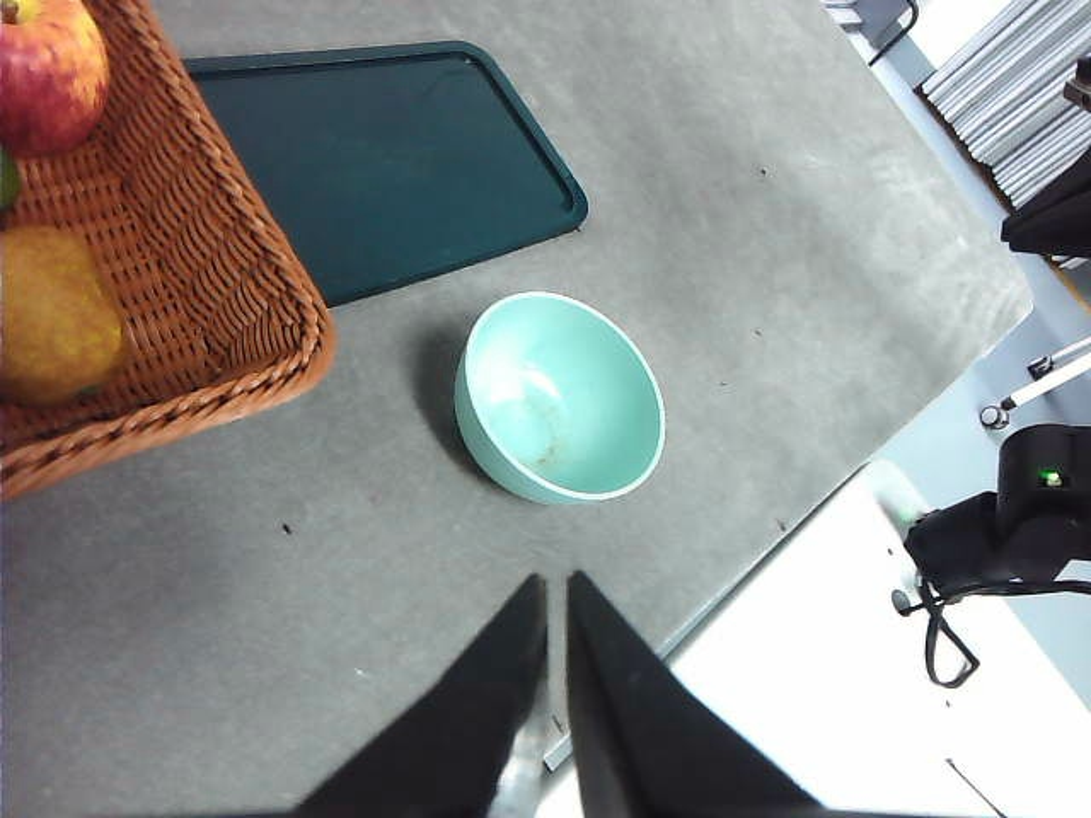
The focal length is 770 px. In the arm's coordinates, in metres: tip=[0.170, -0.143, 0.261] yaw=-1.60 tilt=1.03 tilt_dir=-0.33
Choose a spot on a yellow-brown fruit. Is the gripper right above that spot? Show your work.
Yellow-brown fruit: pixel (55, 316)
Where the gripper would land: (281, 802)
Offset right in the picture ≈ -0.124 m
Offset up in the picture ≈ 0.147 m
Picture right, in the arm's axes = (cos(yaw), sin(yaw)) = (cos(-1.60), sin(-1.60)) = (-0.029, -1.000)
Picture up, in the arm's axes = (-sin(yaw), cos(yaw)) = (1.000, -0.029)
Move = offset right · picture right + offset up · picture up = -0.124 · (-0.029, -1.000) + 0.147 · (1.000, -0.029) = (0.151, 0.120) m
Goal = tip + move = (0.170, -0.143) + (0.151, 0.120) = (0.321, -0.023) m
Length of the move = √(0.151² + 0.120²) = 0.193 m
Lined up (within 0.02 m)? 0.193 ≥ 0.02, so no
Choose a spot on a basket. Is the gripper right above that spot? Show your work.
Basket: pixel (205, 273)
Where the gripper would land: (281, 802)
Offset right in the picture ≈ -0.084 m
Offset up in the picture ≈ 0.209 m
Picture right, in the arm's axes = (cos(yaw), sin(yaw)) = (cos(-1.60), sin(-1.60)) = (-0.029, -1.000)
Picture up, in the arm's axes = (-sin(yaw), cos(yaw)) = (1.000, -0.029)
Move = offset right · picture right + offset up · picture up = -0.084 · (-0.029, -1.000) + 0.209 · (1.000, -0.029) = (0.211, 0.078) m
Goal = tip + move = (0.170, -0.143) + (0.211, 0.078) = (0.381, -0.065) m
Length of the move = √(0.211² + 0.078²) = 0.225 m
Lined up (within 0.02 m)? 0.225 ≥ 0.02, so no
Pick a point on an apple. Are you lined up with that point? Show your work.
Apple: pixel (51, 72)
Where the gripper would land: (281, 802)
Offset right in the picture ≈ -0.157 m
Offset up in the picture ≈ 0.248 m
Picture right, in the arm's axes = (cos(yaw), sin(yaw)) = (cos(-1.60), sin(-1.60)) = (-0.029, -1.000)
Picture up, in the arm's axes = (-sin(yaw), cos(yaw)) = (1.000, -0.029)
Move = offset right · picture right + offset up · picture up = -0.157 · (-0.029, -1.000) + 0.248 · (1.000, -0.029) = (0.253, 0.150) m
Goal = tip + move = (0.170, -0.143) + (0.253, 0.150) = (0.423, 0.007) m
Length of the move = √(0.253² + 0.150²) = 0.294 m
Lined up (within 0.02 m)? 0.294 ≥ 0.02, so no
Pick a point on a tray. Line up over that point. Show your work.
Tray: pixel (384, 162)
Where the gripper would land: (281, 802)
Offset right in the picture ≈ -0.012 m (as if seen from straight overhead; perspective puts the point's pixel right of the landing spot)
Offset up in the picture ≈ 0.353 m
Picture right, in the arm's axes = (cos(yaw), sin(yaw)) = (cos(-1.60), sin(-1.60)) = (-0.029, -1.000)
Picture up, in the arm's axes = (-sin(yaw), cos(yaw)) = (1.000, -0.029)
Move = offset right · picture right + offset up · picture up = -0.012 · (-0.029, -1.000) + 0.353 · (1.000, -0.029) = (0.353, 0.002) m
Goal = tip + move = (0.170, -0.143) + (0.353, 0.002) = (0.523, -0.141) m
Length of the move = √(0.353² + 0.002²) = 0.353 m
Lined up before the move (within 0.02 m)? 0.353 ≥ 0.02, so no
